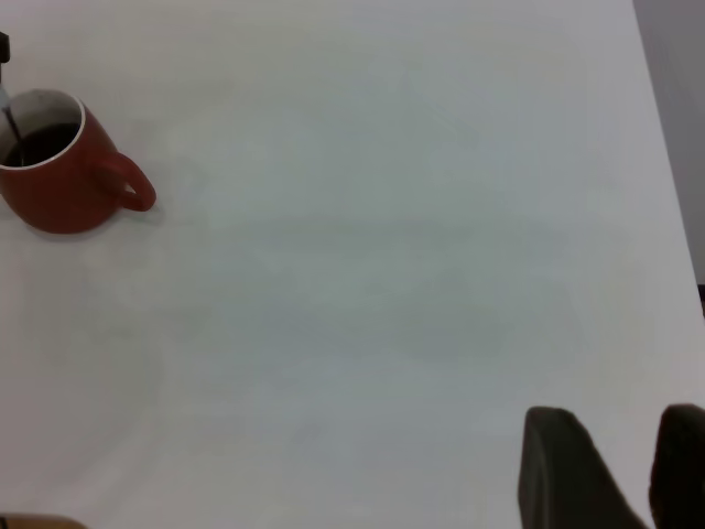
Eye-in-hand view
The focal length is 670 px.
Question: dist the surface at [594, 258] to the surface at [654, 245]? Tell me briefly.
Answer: The straight-line distance between the surface at [594, 258] and the surface at [654, 245] is 5.4 centimeters.

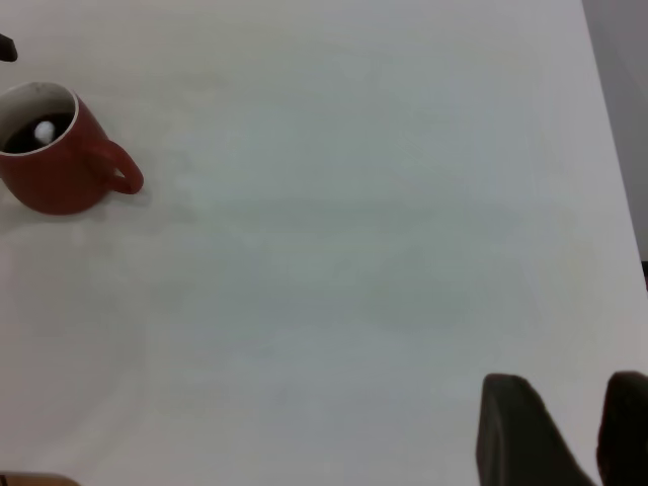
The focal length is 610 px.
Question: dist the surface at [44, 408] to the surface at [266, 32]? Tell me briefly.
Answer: The straight-line distance between the surface at [44, 408] and the surface at [266, 32] is 43.8 centimeters.

